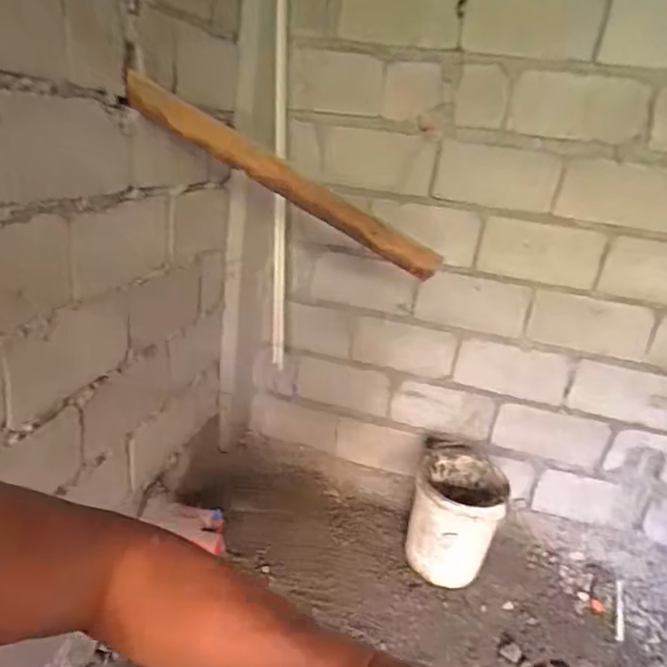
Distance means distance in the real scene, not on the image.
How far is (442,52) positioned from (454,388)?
113.6 cm

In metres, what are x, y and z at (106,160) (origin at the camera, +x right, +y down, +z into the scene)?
(-0.533, -0.408, 1.225)

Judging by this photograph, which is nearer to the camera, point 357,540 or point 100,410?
point 100,410

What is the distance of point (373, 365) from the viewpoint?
2039mm

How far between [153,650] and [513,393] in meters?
1.751

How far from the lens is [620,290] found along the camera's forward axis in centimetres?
174.4

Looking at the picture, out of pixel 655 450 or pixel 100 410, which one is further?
pixel 655 450

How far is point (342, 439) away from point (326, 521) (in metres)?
0.341

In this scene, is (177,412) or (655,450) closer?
(177,412)

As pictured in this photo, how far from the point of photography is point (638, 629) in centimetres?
166.5

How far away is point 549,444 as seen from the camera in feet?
6.436

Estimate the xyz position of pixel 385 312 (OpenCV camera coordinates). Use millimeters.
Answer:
(195, -78, 1953)

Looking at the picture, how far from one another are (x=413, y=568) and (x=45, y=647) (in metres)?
1.109

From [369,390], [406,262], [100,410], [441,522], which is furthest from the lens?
[369,390]

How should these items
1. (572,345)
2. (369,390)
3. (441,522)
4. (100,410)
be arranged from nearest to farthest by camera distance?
(100,410) → (441,522) → (572,345) → (369,390)

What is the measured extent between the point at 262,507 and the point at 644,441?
1.422 m

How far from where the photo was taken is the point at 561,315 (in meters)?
1.792

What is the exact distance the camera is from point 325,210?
117.1 cm

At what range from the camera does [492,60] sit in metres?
1.614

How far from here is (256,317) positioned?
209.9 cm

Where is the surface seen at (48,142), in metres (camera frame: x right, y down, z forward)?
(-0.649, -0.435, 1.185)

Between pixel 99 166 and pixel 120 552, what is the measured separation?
112.1 cm

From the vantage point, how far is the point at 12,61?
0.946 meters
